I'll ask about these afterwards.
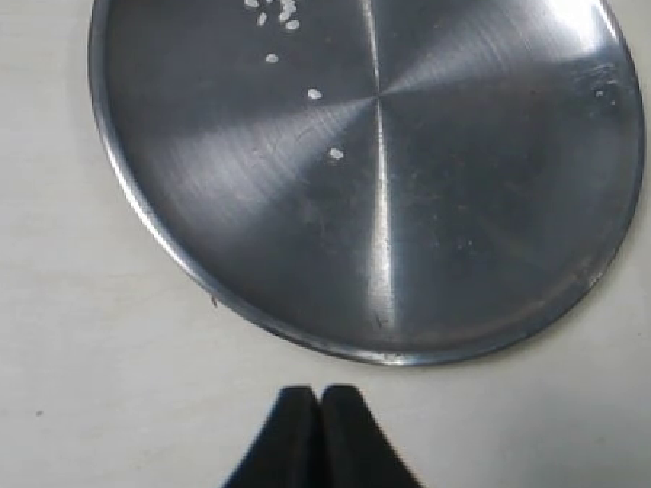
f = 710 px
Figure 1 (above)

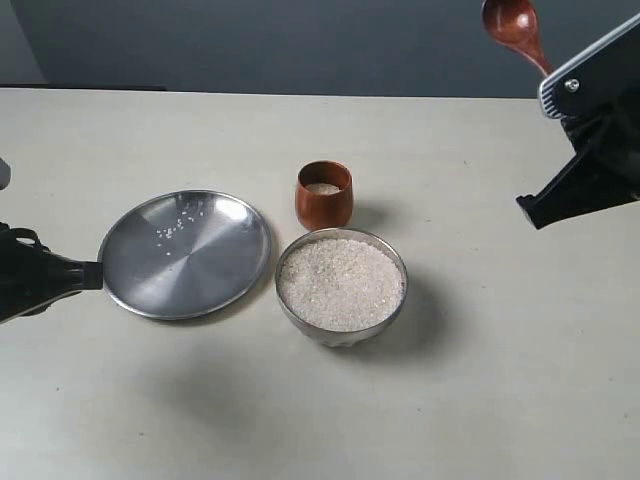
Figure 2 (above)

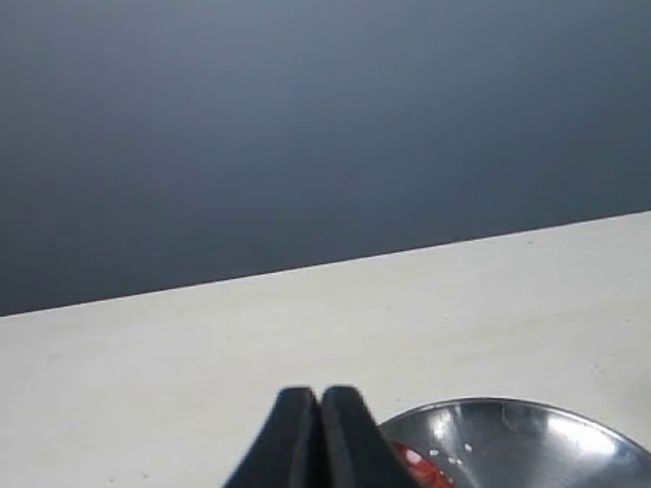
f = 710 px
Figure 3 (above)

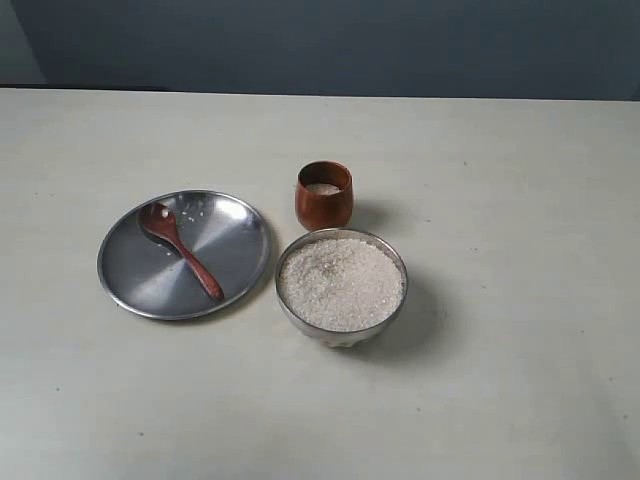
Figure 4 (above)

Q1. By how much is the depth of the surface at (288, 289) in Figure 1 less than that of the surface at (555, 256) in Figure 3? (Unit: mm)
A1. 468 mm

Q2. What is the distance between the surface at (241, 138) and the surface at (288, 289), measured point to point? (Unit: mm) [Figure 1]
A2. 55 mm

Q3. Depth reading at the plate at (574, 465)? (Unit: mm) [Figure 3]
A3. 436 mm

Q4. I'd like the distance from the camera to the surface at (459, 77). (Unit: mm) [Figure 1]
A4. 272 mm

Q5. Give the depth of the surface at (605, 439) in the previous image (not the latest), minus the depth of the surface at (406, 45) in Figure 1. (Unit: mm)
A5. 173 mm

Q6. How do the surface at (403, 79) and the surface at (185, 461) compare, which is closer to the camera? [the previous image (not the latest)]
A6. the surface at (185, 461)

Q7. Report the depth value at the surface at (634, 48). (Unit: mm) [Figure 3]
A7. 973 mm

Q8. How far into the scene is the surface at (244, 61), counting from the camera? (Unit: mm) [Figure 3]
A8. 916 mm

